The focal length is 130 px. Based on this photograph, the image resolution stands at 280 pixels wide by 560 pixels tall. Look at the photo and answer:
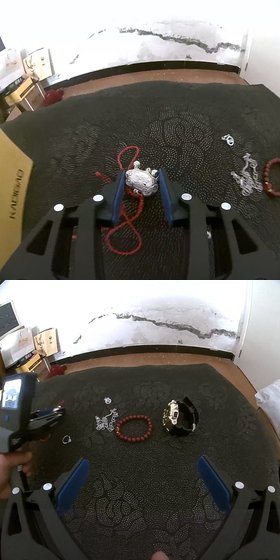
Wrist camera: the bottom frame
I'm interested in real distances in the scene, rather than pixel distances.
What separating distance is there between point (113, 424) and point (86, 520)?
0.611 feet

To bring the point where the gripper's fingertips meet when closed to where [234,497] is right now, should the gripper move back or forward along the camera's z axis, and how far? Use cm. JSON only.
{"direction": "back", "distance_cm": 7.5}

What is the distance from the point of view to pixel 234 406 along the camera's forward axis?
264 millimetres

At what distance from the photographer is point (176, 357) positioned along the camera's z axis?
4.332 feet

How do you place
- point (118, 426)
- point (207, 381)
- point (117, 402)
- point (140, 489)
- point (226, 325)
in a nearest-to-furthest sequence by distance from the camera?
point (140, 489) → point (118, 426) → point (117, 402) → point (207, 381) → point (226, 325)

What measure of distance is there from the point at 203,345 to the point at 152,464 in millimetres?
1607

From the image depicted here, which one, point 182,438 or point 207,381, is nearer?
point 182,438

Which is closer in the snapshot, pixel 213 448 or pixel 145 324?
pixel 213 448

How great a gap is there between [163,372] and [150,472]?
0.28m

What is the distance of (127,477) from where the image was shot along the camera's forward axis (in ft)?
0.63

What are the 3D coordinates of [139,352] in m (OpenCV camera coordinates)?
(-0.014, -0.791, 1.403)

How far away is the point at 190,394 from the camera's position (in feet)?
0.97

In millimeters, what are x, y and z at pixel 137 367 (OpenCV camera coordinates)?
(-7, -161, 386)

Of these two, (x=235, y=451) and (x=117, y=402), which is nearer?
(x=235, y=451)

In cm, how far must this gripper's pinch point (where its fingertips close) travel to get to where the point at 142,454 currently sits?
8.9

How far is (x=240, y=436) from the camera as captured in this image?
0.699 ft

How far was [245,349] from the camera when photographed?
3.156ft

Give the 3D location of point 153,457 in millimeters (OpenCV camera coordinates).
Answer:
(21, 62, 211)

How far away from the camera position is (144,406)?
28.2 cm

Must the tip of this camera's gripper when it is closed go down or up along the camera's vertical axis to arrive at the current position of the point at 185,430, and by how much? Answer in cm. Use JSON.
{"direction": "up", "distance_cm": 2.1}

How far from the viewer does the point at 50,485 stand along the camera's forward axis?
62 mm

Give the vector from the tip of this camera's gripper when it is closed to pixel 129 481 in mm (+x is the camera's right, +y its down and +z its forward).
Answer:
(-21, 57, 60)

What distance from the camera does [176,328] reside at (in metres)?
1.15

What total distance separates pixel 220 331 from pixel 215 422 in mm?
1552

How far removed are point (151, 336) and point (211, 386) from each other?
1.26 meters

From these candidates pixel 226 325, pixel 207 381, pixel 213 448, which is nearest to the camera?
pixel 213 448

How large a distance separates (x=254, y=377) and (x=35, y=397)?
170.9 centimetres
